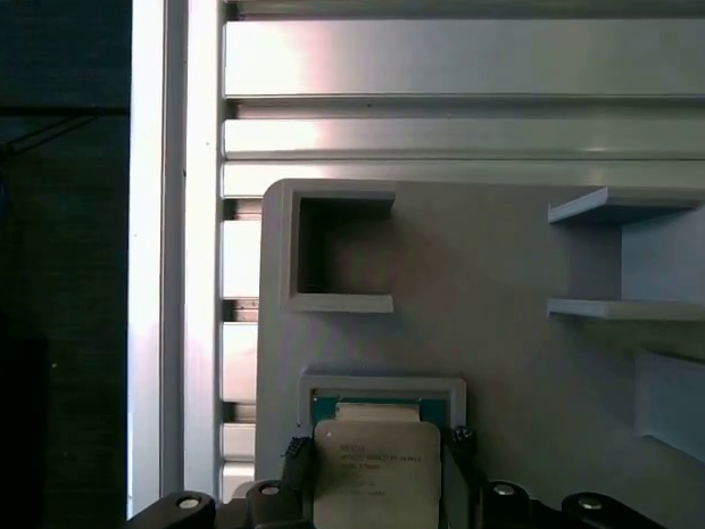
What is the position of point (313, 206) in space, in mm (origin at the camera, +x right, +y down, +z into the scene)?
(-13, -19, 150)

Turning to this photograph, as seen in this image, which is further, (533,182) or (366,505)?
(533,182)

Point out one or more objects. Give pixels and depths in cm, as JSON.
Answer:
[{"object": "cpu", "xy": [375, 473], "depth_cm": 15.2}]

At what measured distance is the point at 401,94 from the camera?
17.9 centimetres

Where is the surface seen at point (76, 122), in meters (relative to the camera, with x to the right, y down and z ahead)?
(-0.561, -0.290, 0.910)

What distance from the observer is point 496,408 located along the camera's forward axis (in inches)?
6.63

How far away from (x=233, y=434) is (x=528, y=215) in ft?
0.466

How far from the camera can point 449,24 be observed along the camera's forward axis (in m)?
0.179

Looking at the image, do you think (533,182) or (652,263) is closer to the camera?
(652,263)

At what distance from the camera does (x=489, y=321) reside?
17.0cm

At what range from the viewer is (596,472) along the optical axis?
0.548ft

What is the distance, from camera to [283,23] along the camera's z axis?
0.592 feet

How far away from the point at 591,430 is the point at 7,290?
1181 millimetres

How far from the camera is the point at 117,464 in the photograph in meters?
0.961

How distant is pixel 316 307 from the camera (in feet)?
0.435

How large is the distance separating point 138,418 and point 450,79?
18.2cm

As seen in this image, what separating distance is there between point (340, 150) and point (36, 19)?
1.213m

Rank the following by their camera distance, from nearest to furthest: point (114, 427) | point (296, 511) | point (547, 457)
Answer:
point (296, 511) → point (547, 457) → point (114, 427)
